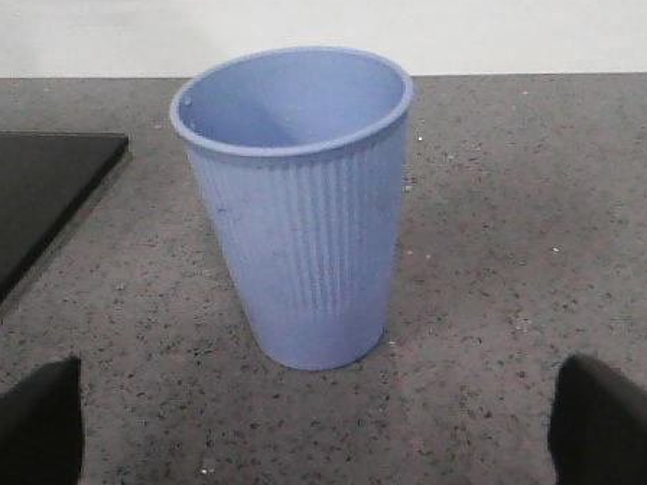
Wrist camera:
the ribbed light blue cup seen at column 299, row 205 width (real) (inches)	2.6
the ribbed light blue cup seen at column 299, row 205 maximum length (inches)	4.6
depth order the ribbed light blue cup seen at column 299, row 205 vs the desk seen at column 552, row 248 - farther	desk
